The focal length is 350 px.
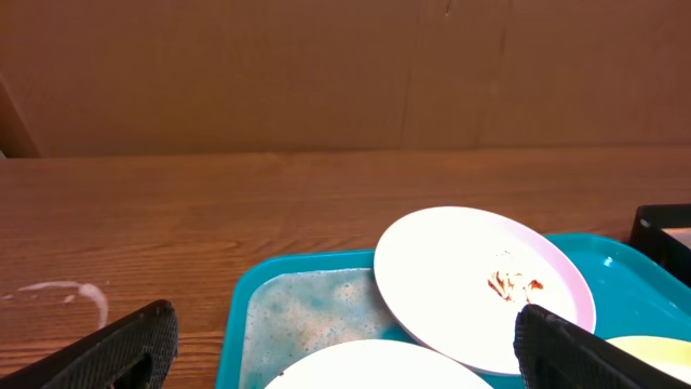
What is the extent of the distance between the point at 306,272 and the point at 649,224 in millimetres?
362

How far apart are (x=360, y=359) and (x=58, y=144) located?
0.666 meters

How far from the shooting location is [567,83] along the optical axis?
0.596m

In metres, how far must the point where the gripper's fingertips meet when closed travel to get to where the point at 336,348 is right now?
0.135

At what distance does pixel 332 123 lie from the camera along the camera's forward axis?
606 mm

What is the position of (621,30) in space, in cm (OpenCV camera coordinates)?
(43.9, -26.4, 55.6)

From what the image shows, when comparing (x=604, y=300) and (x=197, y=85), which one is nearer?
(x=604, y=300)

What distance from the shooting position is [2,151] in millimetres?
601

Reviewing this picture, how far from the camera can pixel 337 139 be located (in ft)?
2.043

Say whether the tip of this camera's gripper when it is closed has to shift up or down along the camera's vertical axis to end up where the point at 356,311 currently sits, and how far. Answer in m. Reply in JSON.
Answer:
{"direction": "down", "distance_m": 0.067}

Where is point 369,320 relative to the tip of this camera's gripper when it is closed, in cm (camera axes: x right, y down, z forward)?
(2.0, 7.2, 20.2)

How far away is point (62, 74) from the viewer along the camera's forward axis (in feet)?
1.764

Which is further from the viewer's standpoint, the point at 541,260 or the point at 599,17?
the point at 599,17

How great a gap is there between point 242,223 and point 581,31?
59.4cm

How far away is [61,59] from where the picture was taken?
52.7 centimetres

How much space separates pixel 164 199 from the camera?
0.477 metres

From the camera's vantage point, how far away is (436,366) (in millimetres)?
213

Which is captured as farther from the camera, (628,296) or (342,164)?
(342,164)

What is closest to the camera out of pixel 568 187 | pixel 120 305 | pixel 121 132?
pixel 120 305

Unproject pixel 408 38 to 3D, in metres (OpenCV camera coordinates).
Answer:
(0.094, -0.242, 0.538)

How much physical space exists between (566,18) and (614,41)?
0.101m

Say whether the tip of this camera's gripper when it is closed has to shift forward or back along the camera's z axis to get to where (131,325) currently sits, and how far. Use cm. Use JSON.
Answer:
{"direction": "back", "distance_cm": 1.9}

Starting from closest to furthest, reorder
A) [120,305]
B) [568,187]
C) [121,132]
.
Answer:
[120,305] < [568,187] < [121,132]

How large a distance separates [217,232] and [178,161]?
0.764ft

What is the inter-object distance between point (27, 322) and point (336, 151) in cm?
45.3

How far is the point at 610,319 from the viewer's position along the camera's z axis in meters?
0.306

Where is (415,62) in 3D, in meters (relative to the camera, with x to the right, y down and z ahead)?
(0.108, -0.212, 0.558)
